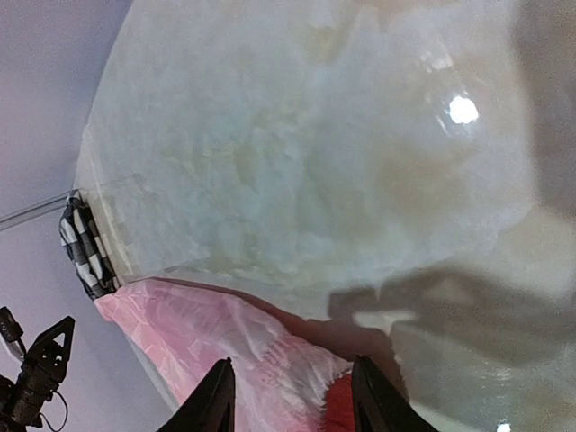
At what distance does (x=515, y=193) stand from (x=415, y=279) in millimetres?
43

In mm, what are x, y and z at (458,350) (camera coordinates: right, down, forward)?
(59, 47, 89)

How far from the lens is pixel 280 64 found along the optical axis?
0.326ft

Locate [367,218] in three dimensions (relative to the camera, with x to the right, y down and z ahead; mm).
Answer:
(25, 1, 98)

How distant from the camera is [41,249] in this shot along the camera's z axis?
601 millimetres

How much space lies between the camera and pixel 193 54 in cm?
12.8

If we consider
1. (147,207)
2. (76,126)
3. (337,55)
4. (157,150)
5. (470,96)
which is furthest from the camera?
(76,126)

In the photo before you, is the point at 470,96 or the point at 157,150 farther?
the point at 157,150

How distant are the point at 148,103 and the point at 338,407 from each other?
19.7 centimetres

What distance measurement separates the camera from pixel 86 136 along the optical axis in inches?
12.27

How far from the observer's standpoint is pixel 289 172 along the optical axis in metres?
0.114

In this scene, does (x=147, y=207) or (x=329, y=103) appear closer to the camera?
(x=329, y=103)

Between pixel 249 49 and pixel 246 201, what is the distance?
0.214 feet

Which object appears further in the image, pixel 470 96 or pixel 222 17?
pixel 222 17

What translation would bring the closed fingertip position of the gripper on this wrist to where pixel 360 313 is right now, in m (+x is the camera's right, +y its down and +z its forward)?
(0.026, -0.014, 0.020)

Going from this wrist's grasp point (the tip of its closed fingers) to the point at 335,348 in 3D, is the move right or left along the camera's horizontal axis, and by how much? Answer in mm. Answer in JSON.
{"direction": "right", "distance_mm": 20}

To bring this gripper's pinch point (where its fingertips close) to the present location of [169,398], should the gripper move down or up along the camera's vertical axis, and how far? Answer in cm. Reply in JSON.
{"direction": "down", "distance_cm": 39.2}

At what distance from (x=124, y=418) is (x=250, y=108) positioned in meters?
0.915

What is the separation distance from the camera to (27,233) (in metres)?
0.579

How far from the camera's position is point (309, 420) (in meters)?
0.106

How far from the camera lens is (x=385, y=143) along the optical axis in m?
0.085

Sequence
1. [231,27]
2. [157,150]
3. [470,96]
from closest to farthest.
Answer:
[470,96], [231,27], [157,150]

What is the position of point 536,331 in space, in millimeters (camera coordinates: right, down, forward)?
(75, 35, 67)

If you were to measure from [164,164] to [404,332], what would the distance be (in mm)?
163

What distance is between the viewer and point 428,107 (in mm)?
73

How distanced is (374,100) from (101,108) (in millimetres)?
269

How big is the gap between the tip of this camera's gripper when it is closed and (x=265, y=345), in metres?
0.041
